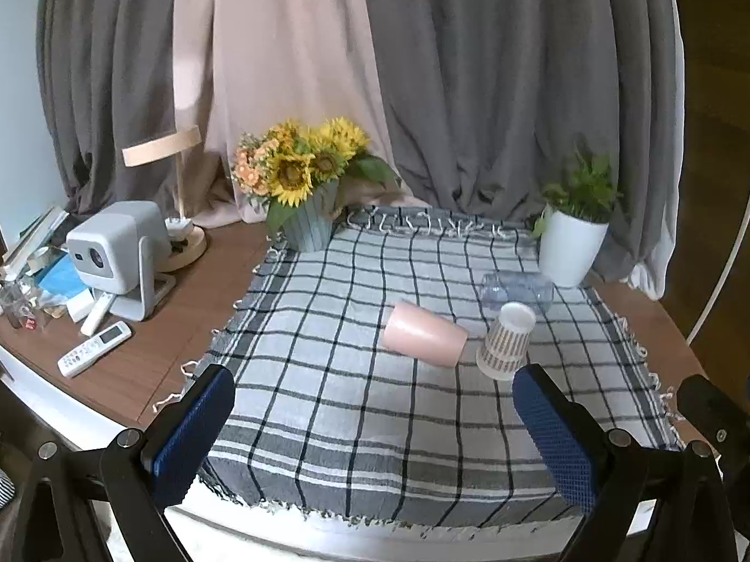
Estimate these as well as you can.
<question>depth check: moving the cloth at pixel (x=342, y=425) to the white potted plant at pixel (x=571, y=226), does it go closer to the camera or farther from it?</question>
<answer>farther</answer>
<question>Please say whether the pink cup at pixel (x=415, y=333) is narrow enough for gripper fingers that open to 30 mm. Write 1 for yes and 0 for no.</question>
<answer>0</answer>
<question>Must the white potted plant go left or right to be in the horizontal centre of the picture?</question>
<answer>left</answer>
<question>How should the white paper cup at pixel (x=501, y=355) be displaced, using the camera's left/right, up/down and forward/back directions, so that it sits where the cloth at pixel (x=342, y=425) is? Measure in mm. Positive means right and down and forward.</question>
<answer>[-205, 71, -44]</answer>
<question>In the picture, does the path from the white potted plant to the pink cup at pixel (x=415, y=333) go down or up?</question>
<answer>down</answer>
<question>Moving the white potted plant toward the pink cup at pixel (x=415, y=333): is that a move to the left or to the right in this view?</question>
<answer>left</answer>
